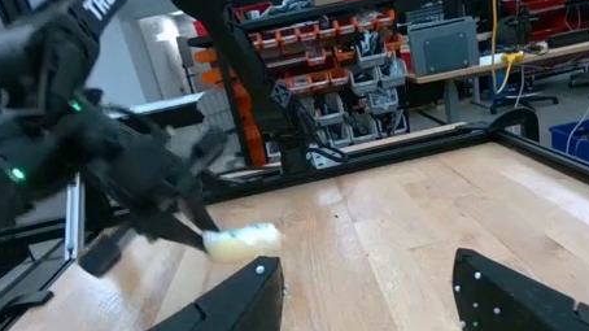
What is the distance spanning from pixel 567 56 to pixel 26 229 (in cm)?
255.7

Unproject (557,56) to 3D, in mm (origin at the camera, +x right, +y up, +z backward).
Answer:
(1425, 593, -2186)

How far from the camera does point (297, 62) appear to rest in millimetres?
2263

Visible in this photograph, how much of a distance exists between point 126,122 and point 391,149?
0.470 m

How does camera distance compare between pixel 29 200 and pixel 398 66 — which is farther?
pixel 398 66

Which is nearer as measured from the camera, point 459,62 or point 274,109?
point 274,109

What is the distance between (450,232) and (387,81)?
1.798m

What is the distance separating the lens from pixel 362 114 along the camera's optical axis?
7.501 ft

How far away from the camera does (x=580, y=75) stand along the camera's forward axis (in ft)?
11.433

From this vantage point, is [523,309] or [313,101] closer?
[523,309]

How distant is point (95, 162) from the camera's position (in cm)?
37.4

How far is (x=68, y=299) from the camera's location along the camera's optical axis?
20.26 inches

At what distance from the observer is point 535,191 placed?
502 millimetres

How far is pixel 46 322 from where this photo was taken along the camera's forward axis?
1.548 feet

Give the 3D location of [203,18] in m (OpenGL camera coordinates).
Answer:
(-0.122, 0.198, -0.596)

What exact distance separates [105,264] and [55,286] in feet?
0.761

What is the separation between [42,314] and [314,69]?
1929mm

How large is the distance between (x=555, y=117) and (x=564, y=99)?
555 millimetres

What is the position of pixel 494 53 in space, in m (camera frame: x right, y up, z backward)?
(1.111, 0.617, -2.267)

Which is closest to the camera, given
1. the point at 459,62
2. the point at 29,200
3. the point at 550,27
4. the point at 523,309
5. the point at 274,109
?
the point at 523,309

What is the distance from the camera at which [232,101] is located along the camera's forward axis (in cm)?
238.3

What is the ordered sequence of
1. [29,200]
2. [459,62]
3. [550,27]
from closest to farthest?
1. [29,200]
2. [459,62]
3. [550,27]

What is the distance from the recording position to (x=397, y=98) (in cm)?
221.5
